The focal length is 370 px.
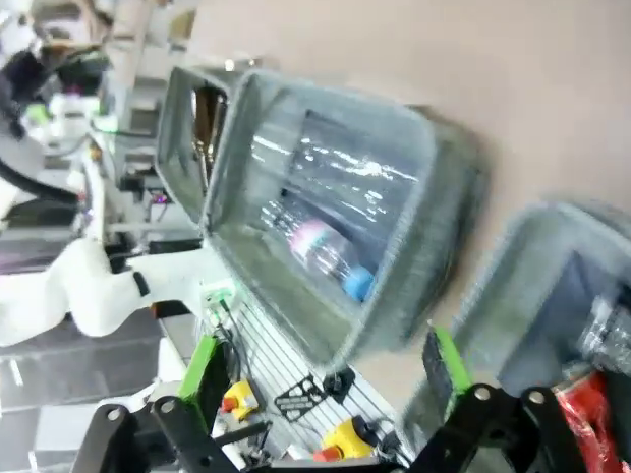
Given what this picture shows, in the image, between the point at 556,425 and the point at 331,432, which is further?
the point at 331,432

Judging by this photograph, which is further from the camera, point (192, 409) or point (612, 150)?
point (612, 150)

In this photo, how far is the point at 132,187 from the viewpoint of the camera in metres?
2.04

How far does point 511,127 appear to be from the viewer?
27.3 cm

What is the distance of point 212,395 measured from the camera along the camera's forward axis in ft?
0.37

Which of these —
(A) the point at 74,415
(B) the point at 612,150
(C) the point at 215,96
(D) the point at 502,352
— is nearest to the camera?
(B) the point at 612,150

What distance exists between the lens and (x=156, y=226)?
2295 mm

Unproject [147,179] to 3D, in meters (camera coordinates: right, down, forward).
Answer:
(-1.054, -0.359, 2.134)

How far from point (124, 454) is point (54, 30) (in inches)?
183.21

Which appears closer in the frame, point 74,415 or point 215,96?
point 215,96

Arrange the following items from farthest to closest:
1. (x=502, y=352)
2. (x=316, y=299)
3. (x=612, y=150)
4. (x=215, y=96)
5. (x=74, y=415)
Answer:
(x=74, y=415), (x=215, y=96), (x=316, y=299), (x=502, y=352), (x=612, y=150)

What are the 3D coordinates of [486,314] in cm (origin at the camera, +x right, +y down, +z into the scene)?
(14.1, 6.4, 27.7)

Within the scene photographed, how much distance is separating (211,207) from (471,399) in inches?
16.61

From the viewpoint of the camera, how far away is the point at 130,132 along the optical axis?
6.194 ft

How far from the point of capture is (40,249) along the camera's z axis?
3.67 metres

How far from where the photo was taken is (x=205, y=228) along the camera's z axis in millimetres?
461

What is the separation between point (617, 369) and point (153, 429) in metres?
0.29

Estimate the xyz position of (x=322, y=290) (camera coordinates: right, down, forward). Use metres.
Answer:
(0.007, 0.060, 0.406)

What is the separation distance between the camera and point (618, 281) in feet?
0.66

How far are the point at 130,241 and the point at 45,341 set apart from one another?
5.857 feet

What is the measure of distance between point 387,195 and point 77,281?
635 millimetres

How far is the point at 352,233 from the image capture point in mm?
406

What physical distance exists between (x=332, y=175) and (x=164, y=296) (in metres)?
0.56
